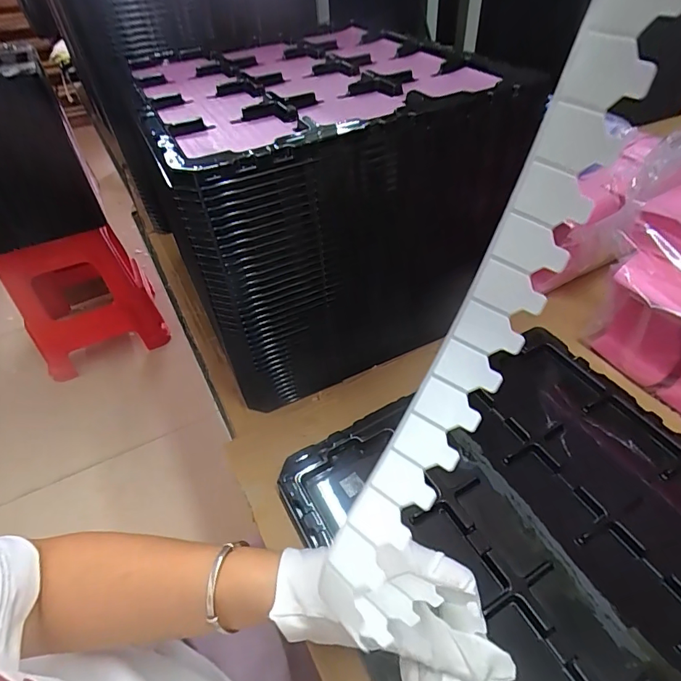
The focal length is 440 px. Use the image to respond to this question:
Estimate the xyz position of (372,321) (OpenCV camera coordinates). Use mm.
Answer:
(41, -24, 560)

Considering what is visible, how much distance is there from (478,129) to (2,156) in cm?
120.4

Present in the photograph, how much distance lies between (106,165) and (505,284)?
2236mm

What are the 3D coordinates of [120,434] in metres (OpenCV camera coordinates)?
(-0.729, 0.312, 1.461)

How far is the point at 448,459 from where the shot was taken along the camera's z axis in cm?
19.9

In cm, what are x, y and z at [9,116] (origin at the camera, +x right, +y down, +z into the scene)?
(-77.2, -52.2, 102.8)

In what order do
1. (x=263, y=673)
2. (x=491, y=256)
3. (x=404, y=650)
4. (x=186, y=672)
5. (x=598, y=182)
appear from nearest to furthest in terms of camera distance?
(x=491, y=256)
(x=404, y=650)
(x=186, y=672)
(x=263, y=673)
(x=598, y=182)

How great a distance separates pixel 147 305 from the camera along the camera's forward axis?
1.500 meters

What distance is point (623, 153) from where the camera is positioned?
1.912 feet

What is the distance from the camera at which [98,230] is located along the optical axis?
1.244 metres

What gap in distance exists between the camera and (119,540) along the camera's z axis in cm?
34.5

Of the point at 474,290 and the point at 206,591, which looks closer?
the point at 474,290

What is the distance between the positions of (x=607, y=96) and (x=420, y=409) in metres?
0.138

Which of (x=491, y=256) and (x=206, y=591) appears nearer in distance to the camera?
(x=491, y=256)

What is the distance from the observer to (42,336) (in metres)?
1.464

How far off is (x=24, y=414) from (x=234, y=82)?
1.449 meters

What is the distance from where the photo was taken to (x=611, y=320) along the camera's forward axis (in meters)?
0.492

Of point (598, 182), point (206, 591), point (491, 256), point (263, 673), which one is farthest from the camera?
point (598, 182)

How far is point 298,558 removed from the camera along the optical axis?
294mm

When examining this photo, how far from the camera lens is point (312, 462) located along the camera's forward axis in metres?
0.402

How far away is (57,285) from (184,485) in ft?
2.941

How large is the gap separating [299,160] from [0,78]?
1.077m

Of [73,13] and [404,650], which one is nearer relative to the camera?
[404,650]
